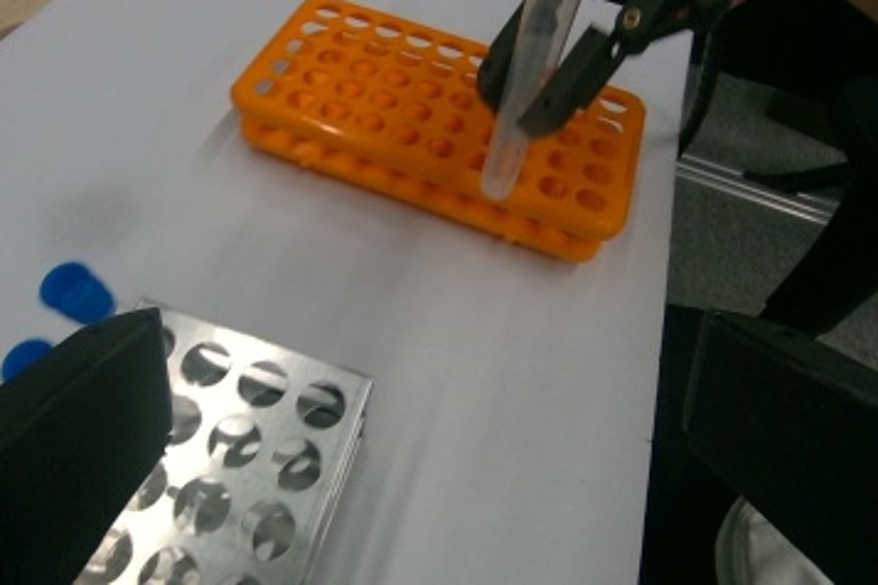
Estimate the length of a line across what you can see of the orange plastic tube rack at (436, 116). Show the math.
Physical span ≈ 24.0 cm
Opposite edges: (253, 63), (631, 188)
Span in the image = √((631 - 253)² + (188 - 63)²) = 398 px
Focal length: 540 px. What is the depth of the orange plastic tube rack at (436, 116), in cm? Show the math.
Distance from the camera = focal length × physical span / span in the image = 540 × 24.0 / 398 = 32.6 cm
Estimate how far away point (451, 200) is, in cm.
32.5
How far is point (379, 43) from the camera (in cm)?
35.5
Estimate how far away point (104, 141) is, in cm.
35.3
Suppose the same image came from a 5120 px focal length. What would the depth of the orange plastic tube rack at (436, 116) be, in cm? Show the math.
Distance from the camera = focal length × physical span / span in the image = 5120 × 24.0 / 398 = 308.7 cm
